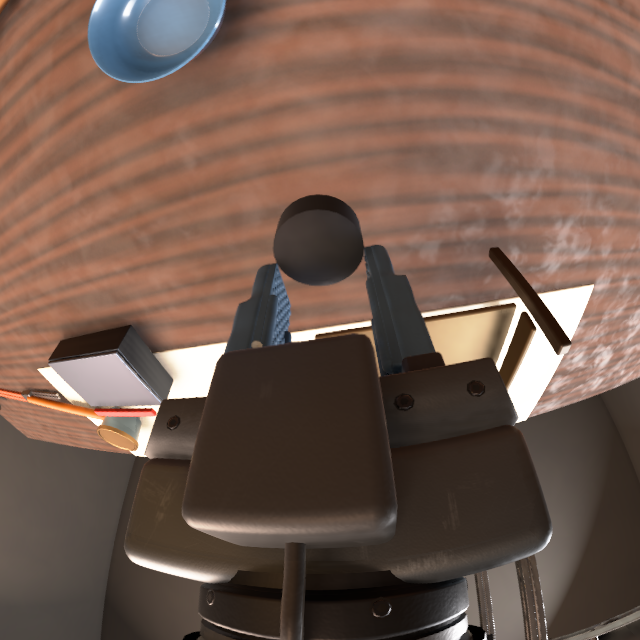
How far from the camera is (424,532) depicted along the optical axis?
0.144 ft

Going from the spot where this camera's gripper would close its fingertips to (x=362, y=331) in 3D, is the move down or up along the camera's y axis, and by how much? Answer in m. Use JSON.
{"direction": "down", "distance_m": 0.029}

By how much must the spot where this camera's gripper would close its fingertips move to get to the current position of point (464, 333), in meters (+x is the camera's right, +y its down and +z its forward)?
(0.097, 0.031, 0.039)

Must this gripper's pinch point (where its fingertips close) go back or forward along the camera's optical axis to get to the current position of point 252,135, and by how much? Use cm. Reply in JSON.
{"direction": "forward", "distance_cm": 6.3}

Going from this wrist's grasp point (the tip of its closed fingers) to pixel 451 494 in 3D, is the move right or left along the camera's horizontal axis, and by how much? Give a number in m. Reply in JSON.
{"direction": "right", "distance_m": 0.022}

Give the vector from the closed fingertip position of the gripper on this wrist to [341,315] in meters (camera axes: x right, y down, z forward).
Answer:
(0.022, 0.017, 0.198)

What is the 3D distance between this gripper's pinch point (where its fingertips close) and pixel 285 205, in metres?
0.140

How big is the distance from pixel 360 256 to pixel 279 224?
42 mm

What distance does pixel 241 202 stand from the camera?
0.858 ft

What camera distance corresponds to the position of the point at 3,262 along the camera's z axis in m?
0.278

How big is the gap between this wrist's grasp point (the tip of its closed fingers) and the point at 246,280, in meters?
0.184

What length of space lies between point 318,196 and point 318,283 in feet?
0.143

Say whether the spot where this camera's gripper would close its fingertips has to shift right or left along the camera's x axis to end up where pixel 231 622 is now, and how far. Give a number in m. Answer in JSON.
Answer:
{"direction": "left", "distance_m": 0.018}

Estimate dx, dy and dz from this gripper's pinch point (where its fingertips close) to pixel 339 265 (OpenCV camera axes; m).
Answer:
(0.006, -0.003, -0.015)

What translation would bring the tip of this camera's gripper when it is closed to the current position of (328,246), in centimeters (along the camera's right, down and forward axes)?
(0.1, -1.1, -2.3)

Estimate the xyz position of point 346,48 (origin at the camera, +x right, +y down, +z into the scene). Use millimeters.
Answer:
(20, -209, 171)

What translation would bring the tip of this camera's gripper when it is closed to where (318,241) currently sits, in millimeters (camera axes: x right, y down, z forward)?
(-3, -12, -25)

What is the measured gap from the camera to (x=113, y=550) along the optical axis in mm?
1689

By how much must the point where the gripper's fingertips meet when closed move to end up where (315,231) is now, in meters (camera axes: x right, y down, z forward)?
(-0.005, -0.017, -0.026)

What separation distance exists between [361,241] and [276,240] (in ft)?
0.131
